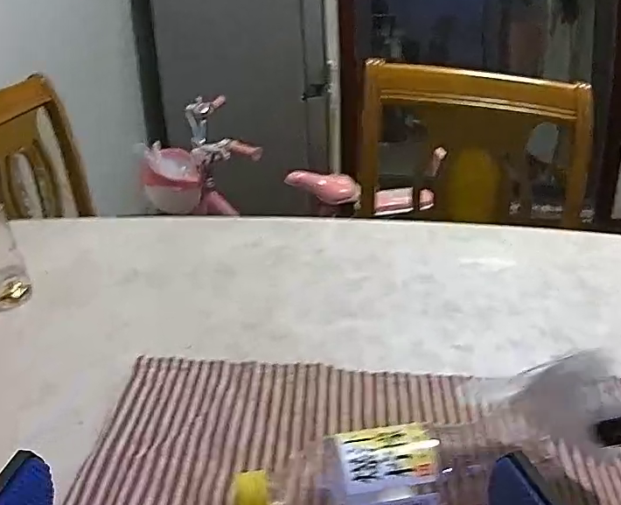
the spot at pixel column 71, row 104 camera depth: 128.0 cm.
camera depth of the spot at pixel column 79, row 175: 116.9 cm.
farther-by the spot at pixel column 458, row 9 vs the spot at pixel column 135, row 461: 203.1 cm.
